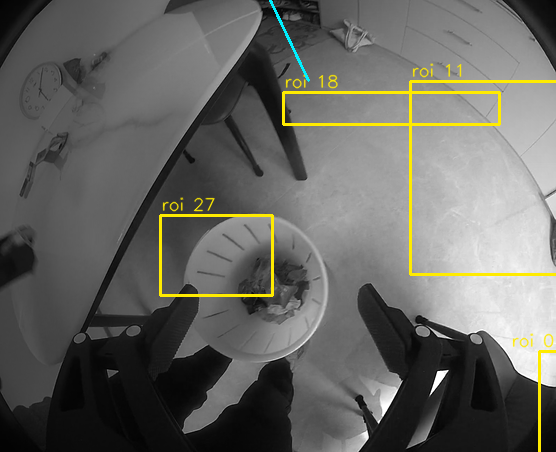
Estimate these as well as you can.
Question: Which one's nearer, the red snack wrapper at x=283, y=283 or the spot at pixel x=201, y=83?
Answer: The spot at pixel x=201, y=83 is nearer the lens.

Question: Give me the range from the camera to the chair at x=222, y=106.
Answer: That's 57.6 cm.

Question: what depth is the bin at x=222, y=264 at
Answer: It's about 45.3 cm away.

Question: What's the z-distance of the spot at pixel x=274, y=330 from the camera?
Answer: I'd estimate 44.6 cm.

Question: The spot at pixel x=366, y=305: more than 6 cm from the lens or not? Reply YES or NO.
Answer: YES

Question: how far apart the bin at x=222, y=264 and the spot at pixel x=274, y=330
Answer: Roughly 18.6 cm.

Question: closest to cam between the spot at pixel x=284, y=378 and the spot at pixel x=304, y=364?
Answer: The spot at pixel x=284, y=378 is closer to the camera.

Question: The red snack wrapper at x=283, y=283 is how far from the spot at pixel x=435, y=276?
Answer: Around 72.1 cm, point to point.

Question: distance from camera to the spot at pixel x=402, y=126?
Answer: About 92.3 cm from the camera.

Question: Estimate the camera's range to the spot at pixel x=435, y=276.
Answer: About 72.6 cm.

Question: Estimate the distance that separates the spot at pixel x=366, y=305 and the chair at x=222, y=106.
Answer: approx 67.2 cm

